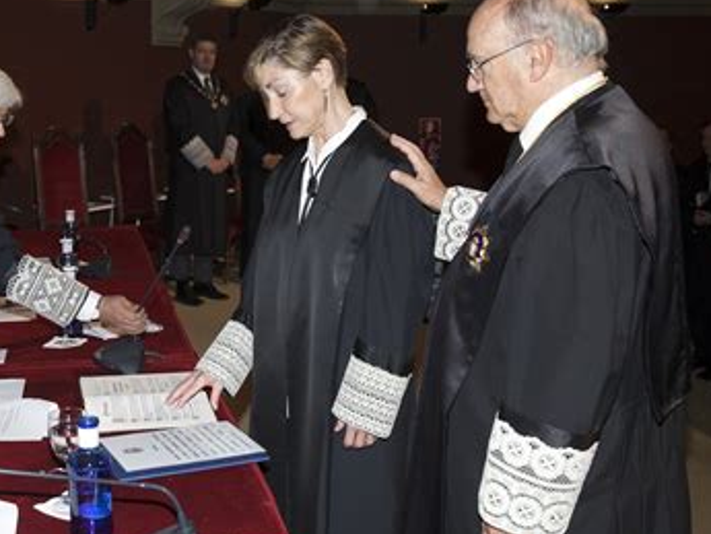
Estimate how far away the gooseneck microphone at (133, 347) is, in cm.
281.8
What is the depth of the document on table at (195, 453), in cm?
213.7
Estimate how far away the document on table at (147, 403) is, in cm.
247.6
